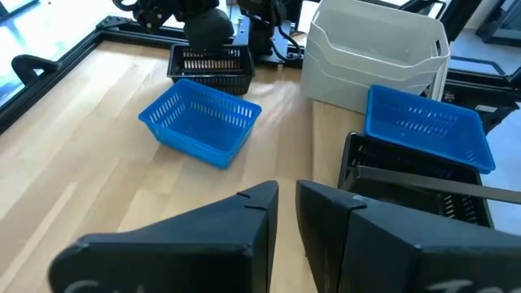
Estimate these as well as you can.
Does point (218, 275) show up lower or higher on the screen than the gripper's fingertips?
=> lower
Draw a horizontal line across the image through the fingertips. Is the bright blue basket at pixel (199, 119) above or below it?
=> above
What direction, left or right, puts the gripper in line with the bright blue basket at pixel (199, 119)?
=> left
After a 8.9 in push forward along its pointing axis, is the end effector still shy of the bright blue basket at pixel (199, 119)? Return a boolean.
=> true
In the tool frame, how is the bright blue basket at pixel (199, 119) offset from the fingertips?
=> left 5.1 in, then down 2.3 in, then forward 15.0 in
